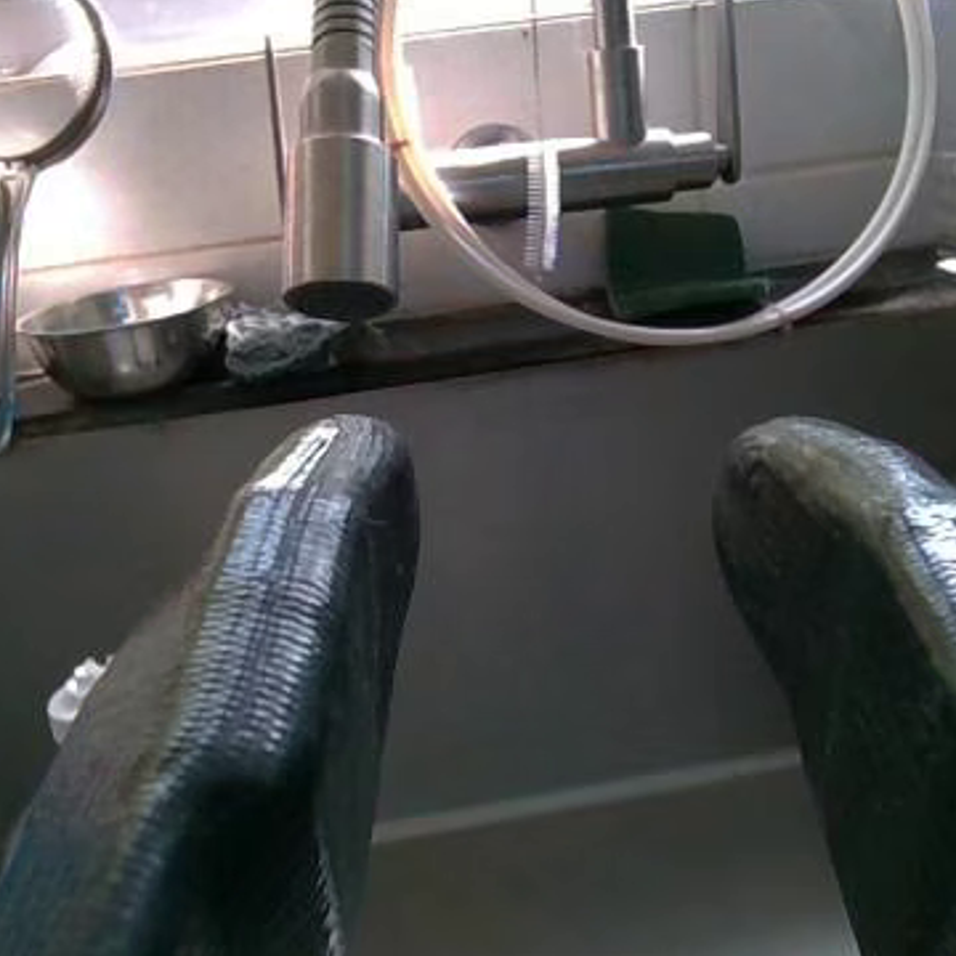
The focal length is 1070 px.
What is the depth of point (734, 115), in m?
0.409
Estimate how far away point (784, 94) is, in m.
0.454
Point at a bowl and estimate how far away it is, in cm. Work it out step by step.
Location: (131, 341)
Edges: (41, 363), (227, 317)
Span in pixels = sqrt((227 - 41)**2 + (363 - 317)**2) = 192 px
True span ~ 6.9 cm
Distance from the camera = focal length * true span / span in pixels = 1070 * 6.9 / 192 = 38.5 cm
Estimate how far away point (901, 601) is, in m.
0.067
